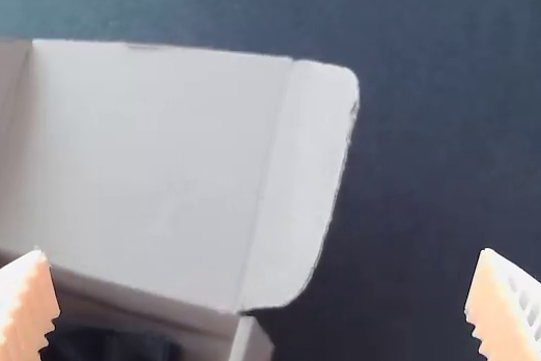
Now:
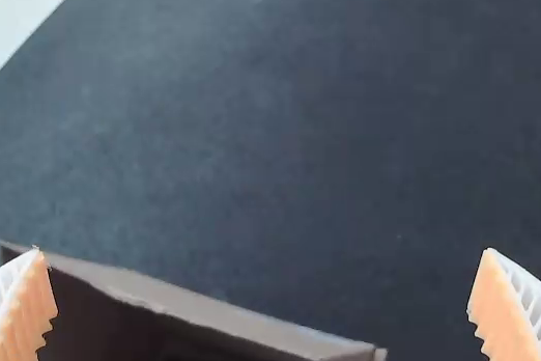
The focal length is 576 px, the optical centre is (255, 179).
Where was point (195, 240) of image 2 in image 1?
hidden
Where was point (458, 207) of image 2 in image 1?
[380, 121]
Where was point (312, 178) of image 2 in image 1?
hidden
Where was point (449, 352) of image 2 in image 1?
[365, 310]
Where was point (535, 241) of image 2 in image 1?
[476, 166]
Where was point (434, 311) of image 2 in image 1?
[347, 257]
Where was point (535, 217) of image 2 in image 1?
[477, 134]
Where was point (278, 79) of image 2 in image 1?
out of view
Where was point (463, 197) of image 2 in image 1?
[386, 107]
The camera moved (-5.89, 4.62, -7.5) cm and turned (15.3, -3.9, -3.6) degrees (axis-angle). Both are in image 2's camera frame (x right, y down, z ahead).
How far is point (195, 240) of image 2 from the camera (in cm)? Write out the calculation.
Match in image 1: hidden, so can't triangulate
Depth by eye ≈ 48.4 cm
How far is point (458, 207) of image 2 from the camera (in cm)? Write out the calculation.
Match in image 1: (380, 121)
Lens distortion: too large to triangulate
Depth by eye ≈ 46.1 cm
